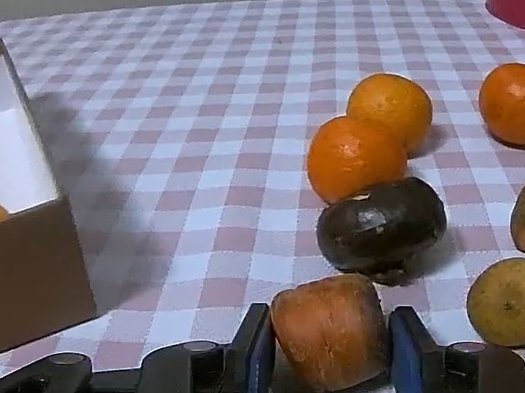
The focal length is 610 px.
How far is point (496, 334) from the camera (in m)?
0.170
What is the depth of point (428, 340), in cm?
12.2
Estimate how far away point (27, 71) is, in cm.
39.5
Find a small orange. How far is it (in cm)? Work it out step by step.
Location: (349, 157)
Opposite edges: (307, 169), (396, 138)
Apparent span = sqrt((396 - 307)**2 + (169 - 138)**2) = 94 px
Actual span ~ 3.5 cm
Depth = focal length * actual span / apparent span = 610 * 3.5 / 94 = 22.7 cm
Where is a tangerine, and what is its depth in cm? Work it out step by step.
Location: (394, 102)
Opposite edges: (357, 84), (429, 129)
Apparent span = sqrt((429 - 357)**2 + (129 - 84)**2) = 85 px
Actual span ~ 3.7 cm
Depth = focal length * actual span / apparent span = 610 * 3.7 / 85 = 26.6 cm
